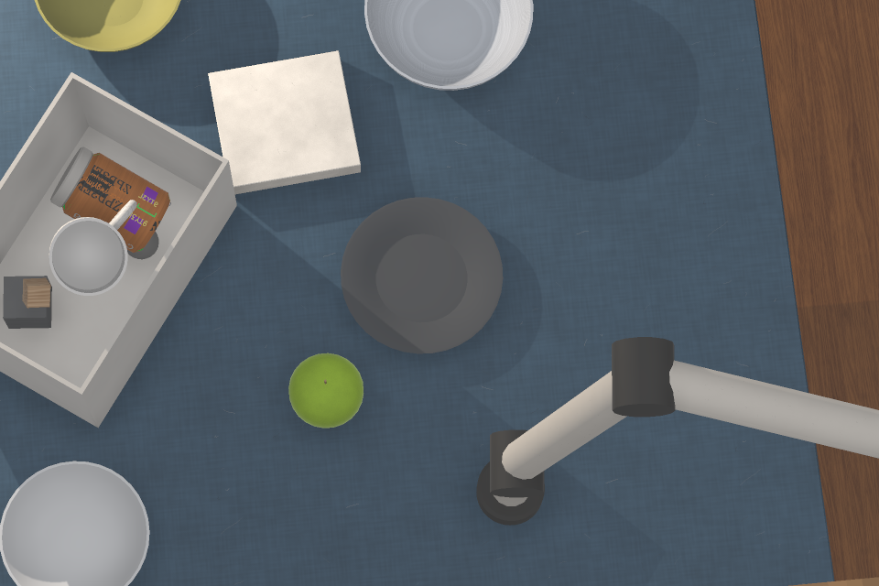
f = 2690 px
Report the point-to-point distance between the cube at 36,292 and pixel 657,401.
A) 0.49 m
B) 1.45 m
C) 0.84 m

C

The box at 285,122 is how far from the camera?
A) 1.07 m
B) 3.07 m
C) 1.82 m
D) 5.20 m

B

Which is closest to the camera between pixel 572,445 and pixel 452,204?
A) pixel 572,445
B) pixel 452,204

A

